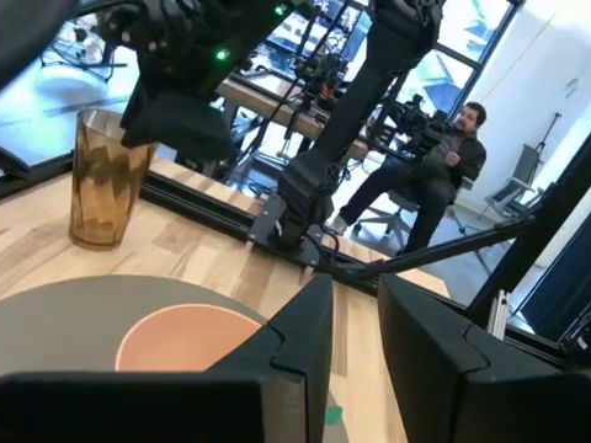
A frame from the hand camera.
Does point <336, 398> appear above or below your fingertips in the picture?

below

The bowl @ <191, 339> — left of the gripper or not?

yes

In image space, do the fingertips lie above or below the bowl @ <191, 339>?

above

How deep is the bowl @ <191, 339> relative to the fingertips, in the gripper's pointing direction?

around 9in

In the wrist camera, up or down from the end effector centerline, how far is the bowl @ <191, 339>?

7in down

